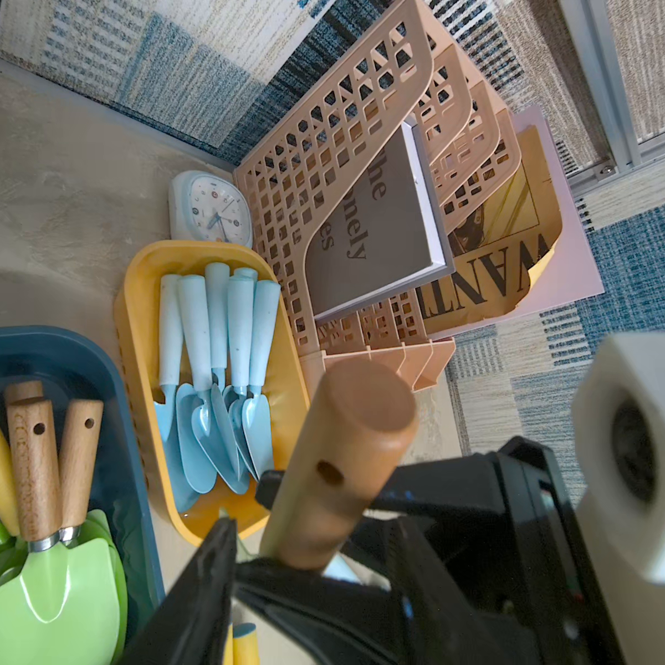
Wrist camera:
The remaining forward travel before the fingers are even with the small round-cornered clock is 34.6 centimeters.
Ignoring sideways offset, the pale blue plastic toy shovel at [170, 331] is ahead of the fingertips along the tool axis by 24.0 centimeters.
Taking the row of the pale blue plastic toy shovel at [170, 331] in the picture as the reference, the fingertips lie below it.
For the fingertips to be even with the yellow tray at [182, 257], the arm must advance 27.0 centimeters.
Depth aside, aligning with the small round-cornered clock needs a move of 11.9 centimeters left and 1.4 centimeters up.
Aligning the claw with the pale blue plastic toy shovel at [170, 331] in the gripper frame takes 13.6 centimeters left and 7.2 centimeters down.
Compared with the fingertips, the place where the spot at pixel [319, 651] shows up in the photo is lower.
